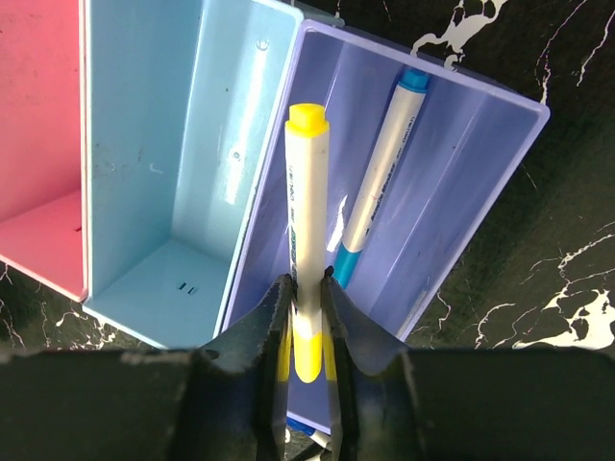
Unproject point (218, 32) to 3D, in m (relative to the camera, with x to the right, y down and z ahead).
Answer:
(-0.046, -0.099, 0.183)

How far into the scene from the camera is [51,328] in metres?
0.363

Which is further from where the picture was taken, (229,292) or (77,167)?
(77,167)

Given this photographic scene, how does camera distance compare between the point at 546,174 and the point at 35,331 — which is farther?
the point at 35,331

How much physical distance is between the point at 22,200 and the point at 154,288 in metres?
0.090

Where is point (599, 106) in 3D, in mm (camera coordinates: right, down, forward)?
(120, -54, 156)

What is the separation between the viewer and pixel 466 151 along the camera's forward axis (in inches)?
6.62

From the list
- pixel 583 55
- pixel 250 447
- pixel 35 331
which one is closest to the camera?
pixel 250 447

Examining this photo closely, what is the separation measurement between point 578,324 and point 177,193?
242mm

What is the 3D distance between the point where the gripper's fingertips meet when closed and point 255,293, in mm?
57

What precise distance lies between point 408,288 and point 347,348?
0.095 m

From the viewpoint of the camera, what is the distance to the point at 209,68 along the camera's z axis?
19.3 cm

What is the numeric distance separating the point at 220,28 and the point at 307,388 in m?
0.186

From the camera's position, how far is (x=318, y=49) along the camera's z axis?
0.127 m

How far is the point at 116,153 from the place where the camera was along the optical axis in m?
0.165

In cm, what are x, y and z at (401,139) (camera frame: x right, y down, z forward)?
(4.1, -4.3, 17.2)

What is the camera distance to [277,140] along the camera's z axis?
12.8 centimetres

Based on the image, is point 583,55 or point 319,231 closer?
point 319,231

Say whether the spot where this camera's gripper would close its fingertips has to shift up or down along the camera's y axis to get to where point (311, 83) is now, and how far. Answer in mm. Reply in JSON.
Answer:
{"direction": "up", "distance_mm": 75}

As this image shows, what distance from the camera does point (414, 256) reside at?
18.2cm

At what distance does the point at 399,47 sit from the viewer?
0.158 metres

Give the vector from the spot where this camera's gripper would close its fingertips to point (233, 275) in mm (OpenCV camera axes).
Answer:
(-31, -2, 8)

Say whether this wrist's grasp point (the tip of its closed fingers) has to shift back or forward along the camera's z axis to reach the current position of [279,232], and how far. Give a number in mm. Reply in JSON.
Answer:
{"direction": "forward", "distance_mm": 54}

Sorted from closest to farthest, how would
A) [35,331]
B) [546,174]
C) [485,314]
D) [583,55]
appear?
1. [583,55]
2. [546,174]
3. [485,314]
4. [35,331]

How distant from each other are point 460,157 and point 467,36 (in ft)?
0.168

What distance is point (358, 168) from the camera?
0.634 feet

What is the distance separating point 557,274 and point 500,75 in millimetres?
105
